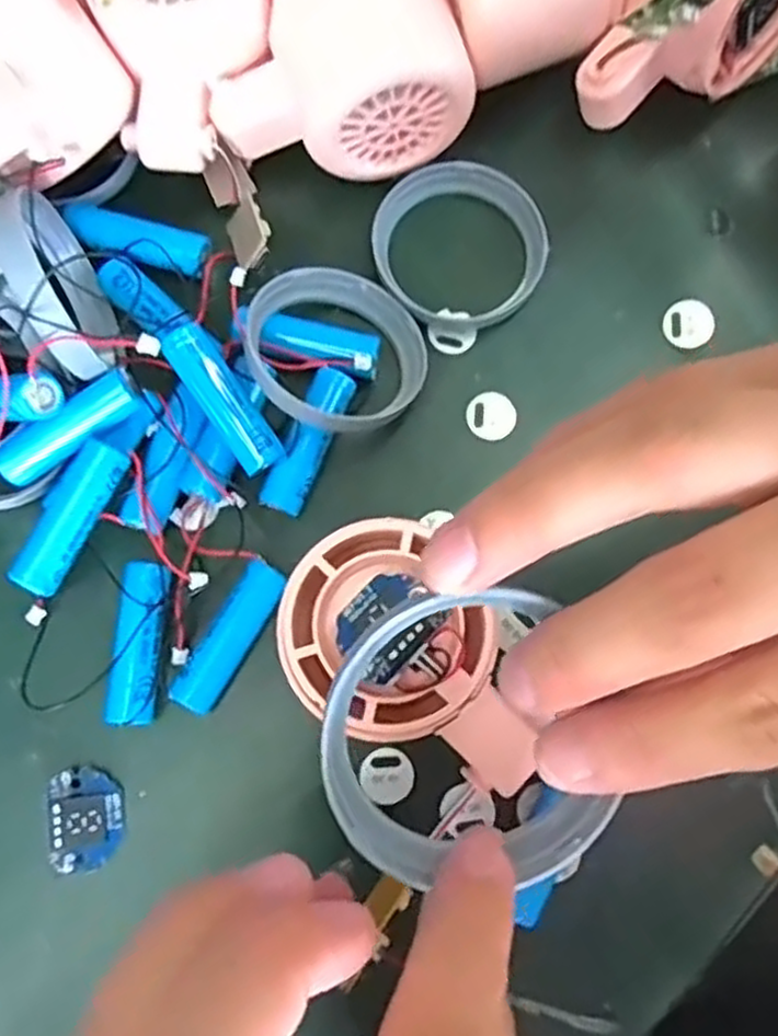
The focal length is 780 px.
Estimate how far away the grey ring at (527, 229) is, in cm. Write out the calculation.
Edge pixels: (371, 247), (549, 247)
Real size ~ 6.1 cm
Size in the image = 549 - 371 = 178 px
Distance = focal length * real size / size in the image = 780 * 6.1 / 178 = 26.7 cm
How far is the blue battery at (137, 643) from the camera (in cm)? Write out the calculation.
Edge pixels: (147, 562), (127, 726)
Real size ~ 5.1 cm
Size in the image = sqrt((147 - 127)**2 + (726 - 562)**2) = 165 px
Distance = focal length * real size / size in the image = 780 * 5.1 / 165 = 24.1 cm
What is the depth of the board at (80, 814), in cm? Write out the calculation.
Edge pixels: (85, 766), (85, 873)
Real size ~ 3.2 cm
Size in the image = 873 - 766 = 107 px
Distance = focal length * real size / size in the image = 780 * 3.2 / 107 = 23.3 cm
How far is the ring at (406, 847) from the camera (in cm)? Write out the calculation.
Edge pixels: (518, 590), (518, 889)
Real size ~ 5.8 cm
Size in the image = 889 - 590 = 299 px
Distance = focal length * real size / size in the image = 780 * 5.8 / 299 = 15.1 cm
